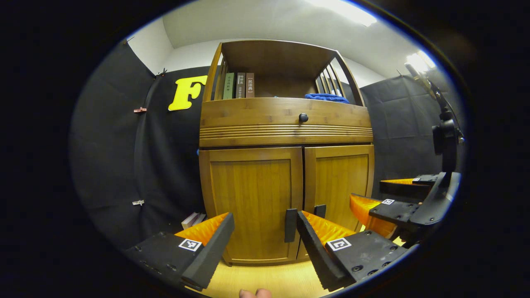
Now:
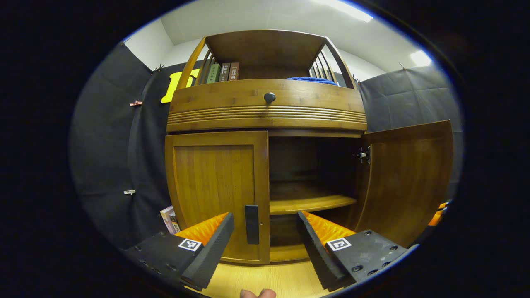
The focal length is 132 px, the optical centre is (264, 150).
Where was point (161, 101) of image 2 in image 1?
[168, 108]
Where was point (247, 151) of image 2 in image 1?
[285, 164]
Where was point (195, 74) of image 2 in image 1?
[203, 81]
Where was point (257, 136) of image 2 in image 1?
[293, 152]
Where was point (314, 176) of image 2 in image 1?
hidden
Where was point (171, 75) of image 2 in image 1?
[177, 81]
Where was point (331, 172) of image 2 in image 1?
hidden
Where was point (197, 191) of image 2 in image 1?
[237, 202]
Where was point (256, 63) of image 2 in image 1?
[267, 73]
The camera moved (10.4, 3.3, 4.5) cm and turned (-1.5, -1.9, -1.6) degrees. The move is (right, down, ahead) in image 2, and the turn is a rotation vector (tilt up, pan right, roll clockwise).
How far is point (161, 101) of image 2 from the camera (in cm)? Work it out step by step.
Same point in image 1: (168, 108)
Lens distortion: too large to triangulate
Estimated depth ≈ 67.4 cm
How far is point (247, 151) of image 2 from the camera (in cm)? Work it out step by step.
Same point in image 1: (285, 164)
Lens distortion: small
With the camera's turn undone = (285, 164) rotated by (1.5, 1.9, 1.6) degrees = (289, 161)
Shift in x = 289 − 247 = 42 px
Pixels from centre = 289 − 264 = 25 px
Depth = (focal length × move right − pixels from centre × move ahead) ÷ shift = (132 × 10.4 − 25 × 4.5) ÷ 42 = (1372.8 − 112.5) ÷ 42 = 1260.3 ÷ 42 = 30.0 cm
